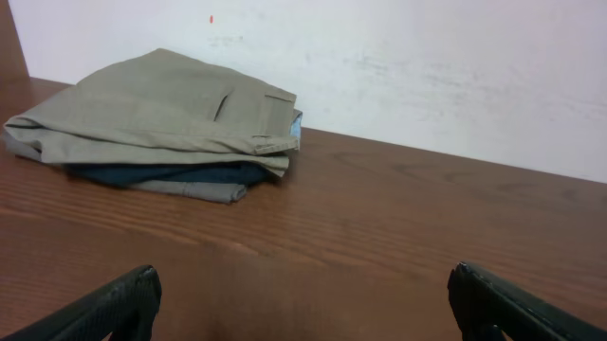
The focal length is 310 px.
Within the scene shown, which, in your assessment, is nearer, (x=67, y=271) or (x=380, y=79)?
(x=67, y=271)

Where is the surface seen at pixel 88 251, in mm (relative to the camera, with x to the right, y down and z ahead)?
(-205, 76, 288)

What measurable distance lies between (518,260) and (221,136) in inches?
15.81

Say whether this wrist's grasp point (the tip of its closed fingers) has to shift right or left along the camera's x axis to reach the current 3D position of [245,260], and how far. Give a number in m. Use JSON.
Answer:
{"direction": "left", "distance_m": 0.060}

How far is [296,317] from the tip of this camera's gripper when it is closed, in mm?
197

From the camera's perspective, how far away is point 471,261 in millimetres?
369

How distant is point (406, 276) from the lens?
332mm

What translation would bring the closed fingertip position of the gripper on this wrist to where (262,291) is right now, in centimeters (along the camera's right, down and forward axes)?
(-3.9, 7.8, 19.0)

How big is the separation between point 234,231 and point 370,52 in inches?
14.61

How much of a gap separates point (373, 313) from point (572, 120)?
565mm

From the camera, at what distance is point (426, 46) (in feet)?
1.672

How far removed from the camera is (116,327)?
0.244ft

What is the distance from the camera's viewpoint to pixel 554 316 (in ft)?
0.199

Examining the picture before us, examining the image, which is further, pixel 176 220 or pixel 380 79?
pixel 380 79

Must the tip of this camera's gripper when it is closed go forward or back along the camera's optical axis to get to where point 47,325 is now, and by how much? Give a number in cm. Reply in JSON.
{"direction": "back", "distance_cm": 3.6}

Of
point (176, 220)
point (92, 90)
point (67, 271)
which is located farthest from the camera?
point (92, 90)

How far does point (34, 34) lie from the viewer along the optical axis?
0.548 metres

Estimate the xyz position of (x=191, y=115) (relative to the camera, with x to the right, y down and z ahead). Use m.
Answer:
(-0.143, -0.070, 0.383)

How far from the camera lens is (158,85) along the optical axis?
16.47 inches

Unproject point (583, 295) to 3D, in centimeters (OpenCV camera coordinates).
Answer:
(32.5, 14.5, 35.7)

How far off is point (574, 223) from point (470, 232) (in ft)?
0.729

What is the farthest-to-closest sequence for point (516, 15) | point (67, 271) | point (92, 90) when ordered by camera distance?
point (516, 15) → point (92, 90) → point (67, 271)

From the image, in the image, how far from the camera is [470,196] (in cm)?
50.4

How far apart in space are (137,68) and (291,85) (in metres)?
0.246

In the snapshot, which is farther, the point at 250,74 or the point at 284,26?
the point at 250,74

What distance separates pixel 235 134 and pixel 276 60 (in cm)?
21.8

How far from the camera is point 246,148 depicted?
35.8cm
